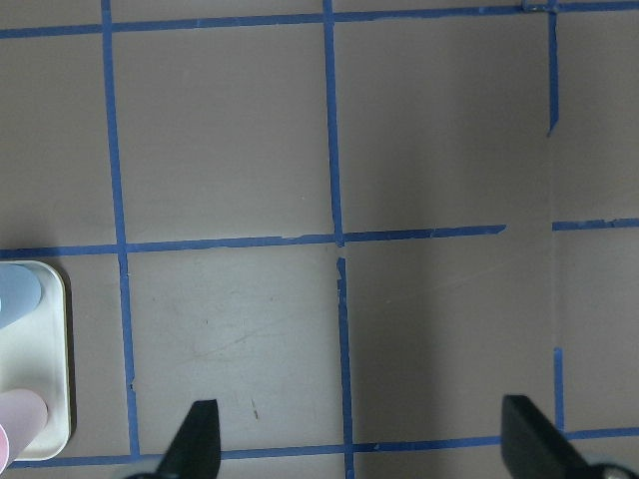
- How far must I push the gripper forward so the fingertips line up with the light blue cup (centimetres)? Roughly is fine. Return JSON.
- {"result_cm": 30}
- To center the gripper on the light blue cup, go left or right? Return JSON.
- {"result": "left"}
